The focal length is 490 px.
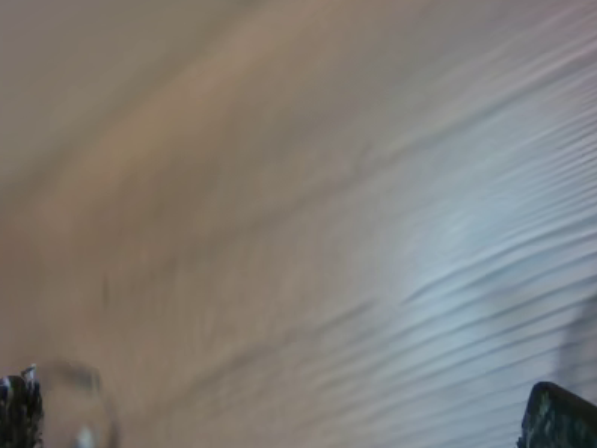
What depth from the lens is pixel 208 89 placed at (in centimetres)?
41.6

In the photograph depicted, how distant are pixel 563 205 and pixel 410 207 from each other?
8.9cm

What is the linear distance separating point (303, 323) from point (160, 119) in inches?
8.95

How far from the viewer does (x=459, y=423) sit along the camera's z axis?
304 mm

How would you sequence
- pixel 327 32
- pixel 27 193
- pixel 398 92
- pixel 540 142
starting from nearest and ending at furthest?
pixel 540 142 < pixel 398 92 < pixel 327 32 < pixel 27 193

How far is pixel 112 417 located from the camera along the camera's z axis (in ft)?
1.494

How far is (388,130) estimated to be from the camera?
13.24 inches

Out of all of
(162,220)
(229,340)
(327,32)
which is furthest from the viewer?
(162,220)

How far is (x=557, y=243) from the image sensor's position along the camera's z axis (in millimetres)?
283

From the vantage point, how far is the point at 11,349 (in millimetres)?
540

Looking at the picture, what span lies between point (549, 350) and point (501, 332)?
27mm

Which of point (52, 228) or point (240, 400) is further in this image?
point (52, 228)

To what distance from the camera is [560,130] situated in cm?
28.5

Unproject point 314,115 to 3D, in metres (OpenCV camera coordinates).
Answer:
(0.012, -0.081, 0.365)

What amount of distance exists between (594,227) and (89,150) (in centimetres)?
43.9

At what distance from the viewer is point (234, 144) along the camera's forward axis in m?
0.400

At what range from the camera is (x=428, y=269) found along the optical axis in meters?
0.318

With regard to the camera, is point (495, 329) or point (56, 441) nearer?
point (495, 329)

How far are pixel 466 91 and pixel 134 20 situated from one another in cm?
25.3

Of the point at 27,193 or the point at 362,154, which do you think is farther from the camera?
the point at 27,193

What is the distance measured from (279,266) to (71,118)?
257 mm

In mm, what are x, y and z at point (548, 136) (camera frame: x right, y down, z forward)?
(146, -51, 288)

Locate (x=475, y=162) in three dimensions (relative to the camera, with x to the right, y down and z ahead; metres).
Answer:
(0.110, -0.039, 0.307)
